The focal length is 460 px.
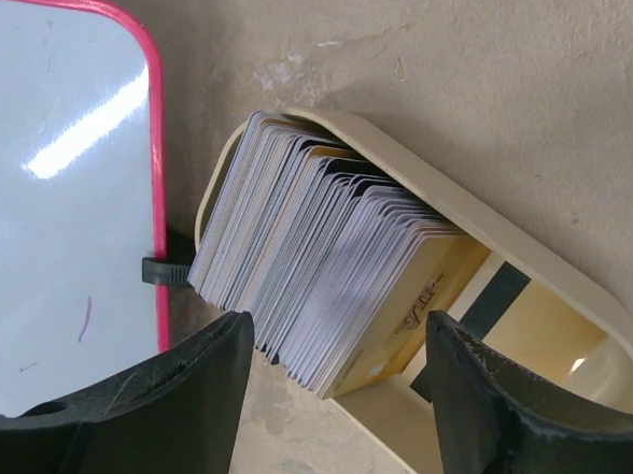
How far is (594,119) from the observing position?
0.159 metres

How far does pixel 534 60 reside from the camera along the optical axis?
6.49 inches

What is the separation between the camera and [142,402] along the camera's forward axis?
7.7cm

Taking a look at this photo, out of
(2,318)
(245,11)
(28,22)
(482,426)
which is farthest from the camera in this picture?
(2,318)

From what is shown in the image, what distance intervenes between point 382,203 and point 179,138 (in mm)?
154

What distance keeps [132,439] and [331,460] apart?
222 millimetres

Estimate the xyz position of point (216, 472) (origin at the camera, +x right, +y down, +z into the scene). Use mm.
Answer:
(-24, 57, 112)

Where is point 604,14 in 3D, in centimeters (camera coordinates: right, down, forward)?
(9.9, -7.7, 15.0)

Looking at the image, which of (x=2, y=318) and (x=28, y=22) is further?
(x=2, y=318)

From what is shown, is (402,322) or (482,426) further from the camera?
(402,322)

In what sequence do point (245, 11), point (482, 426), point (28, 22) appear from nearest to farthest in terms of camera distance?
1. point (482, 426)
2. point (28, 22)
3. point (245, 11)

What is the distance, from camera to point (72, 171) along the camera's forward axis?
0.223 metres

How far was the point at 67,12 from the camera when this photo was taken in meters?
0.197

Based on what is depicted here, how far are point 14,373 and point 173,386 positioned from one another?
22.4 centimetres

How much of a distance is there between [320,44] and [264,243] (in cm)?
9.5

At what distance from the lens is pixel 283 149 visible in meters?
0.166

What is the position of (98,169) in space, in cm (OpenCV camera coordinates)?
(-10.0, -3.1, 22.4)

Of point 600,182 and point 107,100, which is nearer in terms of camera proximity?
point 600,182

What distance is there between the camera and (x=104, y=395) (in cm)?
8.2

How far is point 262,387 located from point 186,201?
0.118 m

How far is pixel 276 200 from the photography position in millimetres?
171

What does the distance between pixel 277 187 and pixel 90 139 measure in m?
0.103

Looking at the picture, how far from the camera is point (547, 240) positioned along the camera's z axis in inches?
6.97
